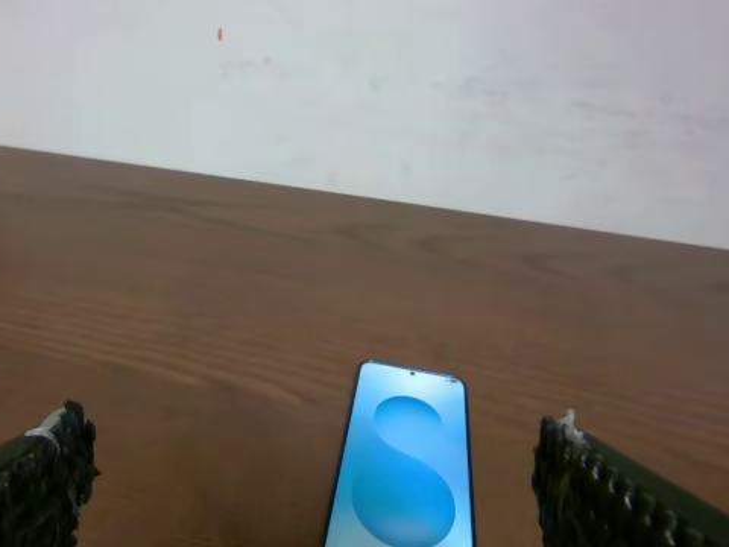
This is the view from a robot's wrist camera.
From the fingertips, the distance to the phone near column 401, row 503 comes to 19.2 centimeters.
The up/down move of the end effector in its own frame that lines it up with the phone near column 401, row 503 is 15.1 centimeters down.
